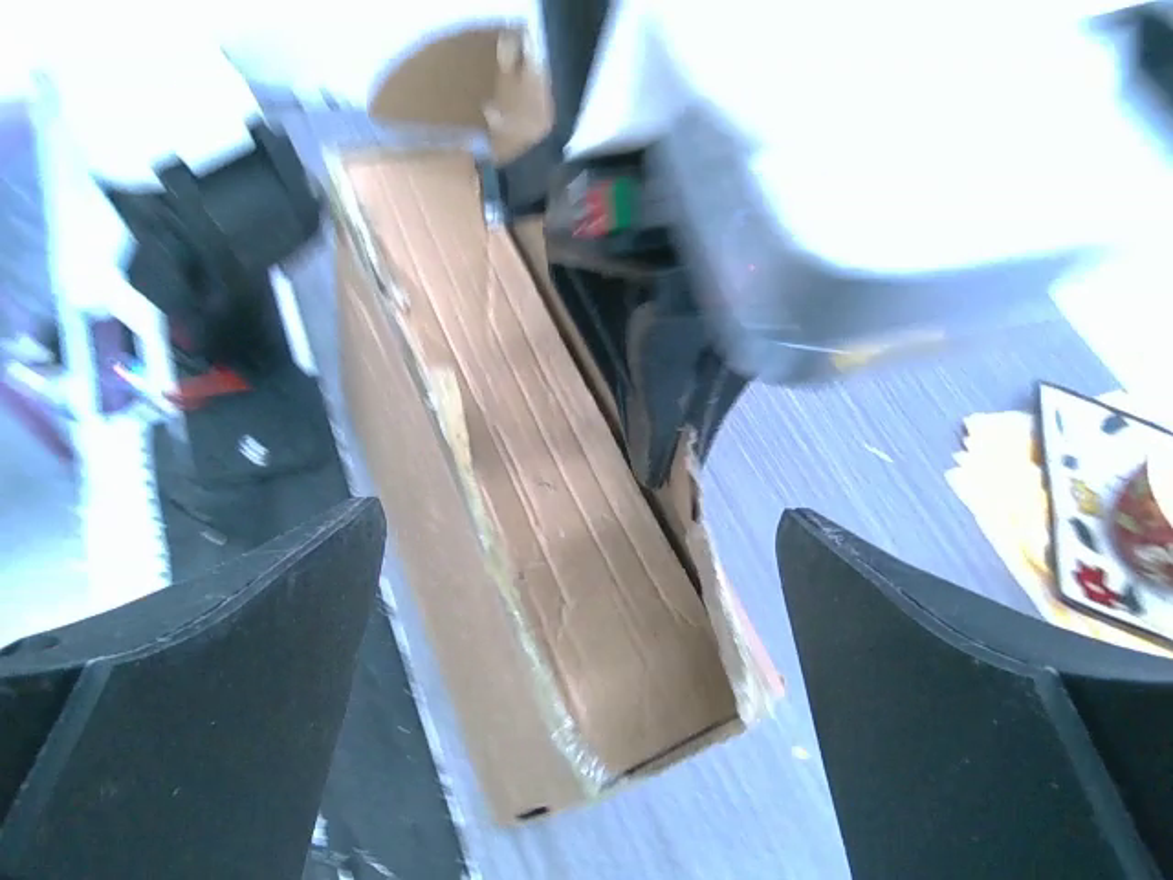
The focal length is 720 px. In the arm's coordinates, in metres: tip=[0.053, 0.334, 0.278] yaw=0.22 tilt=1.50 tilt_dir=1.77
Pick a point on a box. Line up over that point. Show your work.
Box: pixel (600, 655)
Spot straight below the gripper: (575, 525)
Gap right in the image ≈ 0.024 m
Gap up in the image ≈ 0.001 m
Image right, in the arm's axes = (cos(yaw), sin(yaw)) = (cos(0.22), sin(0.22)) = (0.976, 0.218)
Image up, in the arm's axes = (-sin(yaw), cos(yaw)) = (-0.218, 0.976)
Move = gap right × image right + gap up × image up = 0.024 × (0.976, 0.218) + 0.001 × (-0.218, 0.976) = (0.023, 0.006) m
Goal = tip + move = (0.053, 0.334) + (0.023, 0.006) = (0.076, 0.340) m
Length of the move = √(0.023² + 0.006²) = 0.024 m
Lined up before moving (within 0.02 m)? 0.024 ≥ 0.02, so no
